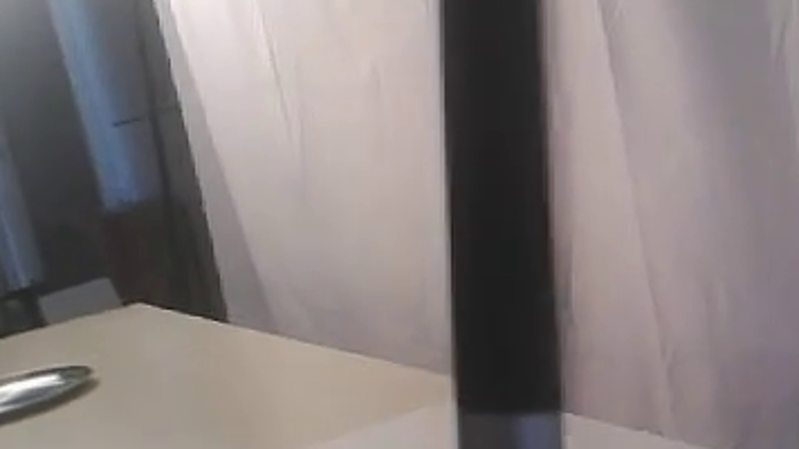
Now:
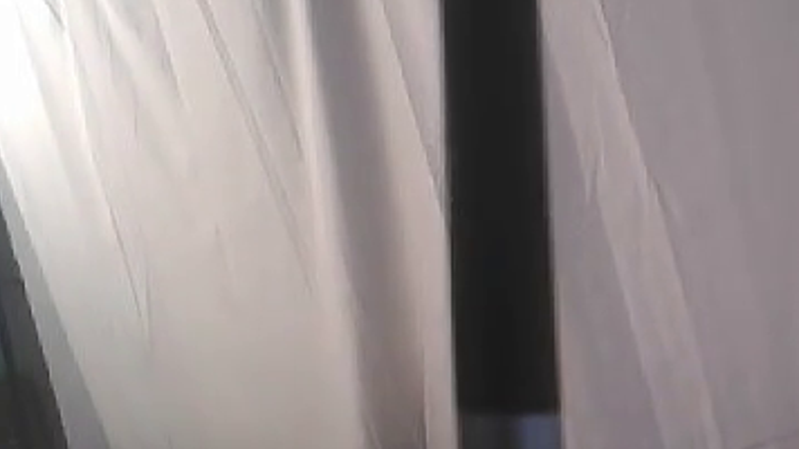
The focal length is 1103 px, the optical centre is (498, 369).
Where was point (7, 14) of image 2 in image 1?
out of view
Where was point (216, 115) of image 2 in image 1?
out of view
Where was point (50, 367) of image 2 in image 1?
[203, 195]
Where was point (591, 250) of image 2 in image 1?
[769, 110]
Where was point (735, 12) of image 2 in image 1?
out of view
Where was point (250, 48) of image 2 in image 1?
out of view
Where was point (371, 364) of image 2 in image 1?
hidden
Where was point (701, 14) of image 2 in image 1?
out of view
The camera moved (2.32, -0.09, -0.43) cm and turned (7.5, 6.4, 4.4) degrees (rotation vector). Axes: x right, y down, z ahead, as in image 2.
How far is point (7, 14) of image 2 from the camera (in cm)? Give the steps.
Match in image 1: out of view, so can't triangulate
Depth by eye ≈ 171.5 cm
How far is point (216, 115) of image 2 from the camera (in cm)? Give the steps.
Match in image 1: out of view, so can't triangulate
Depth by eye ≈ 126.8 cm
